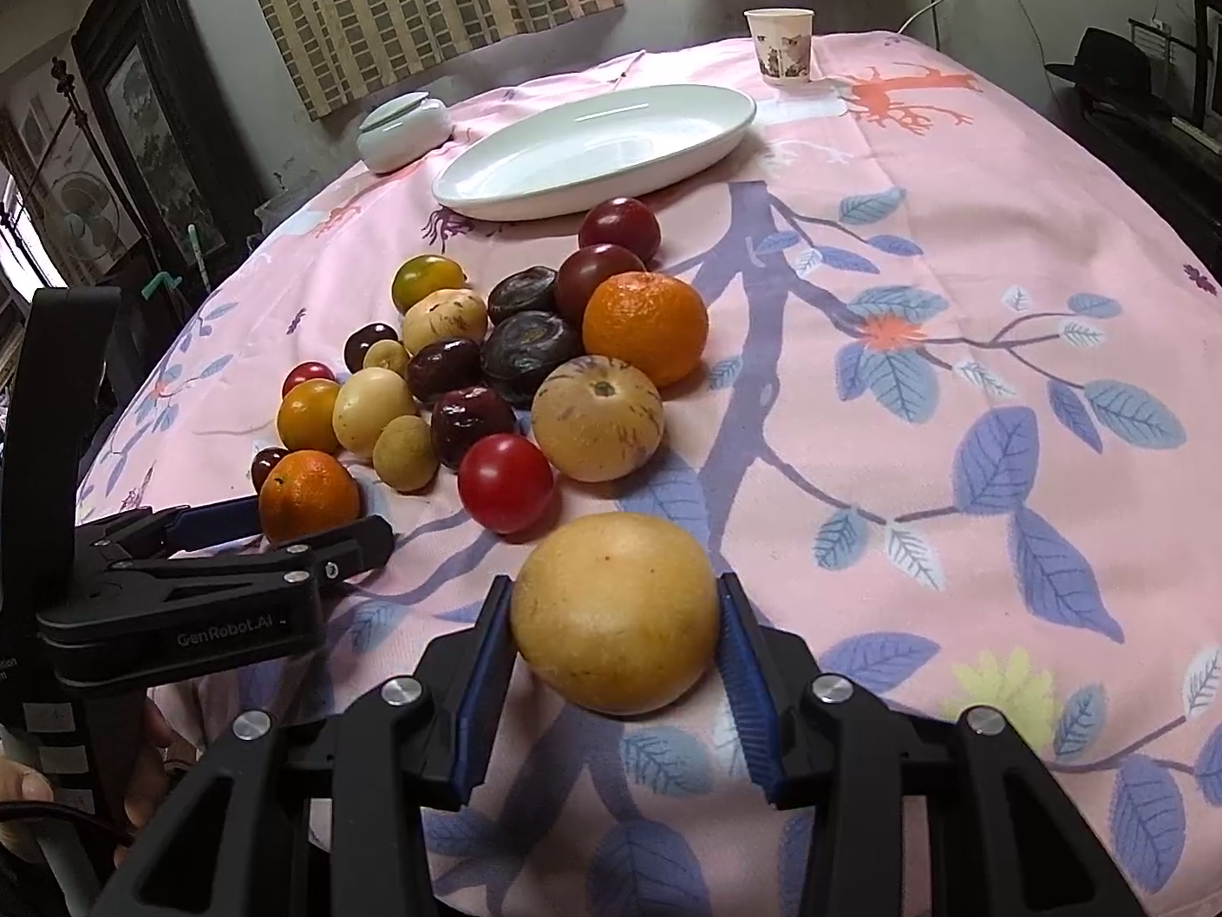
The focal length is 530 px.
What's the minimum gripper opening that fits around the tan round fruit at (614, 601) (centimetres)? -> 4.2
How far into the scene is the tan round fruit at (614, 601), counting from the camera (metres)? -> 0.095
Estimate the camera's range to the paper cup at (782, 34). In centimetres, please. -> 38.9
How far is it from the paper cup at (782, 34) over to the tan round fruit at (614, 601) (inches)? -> 21.9
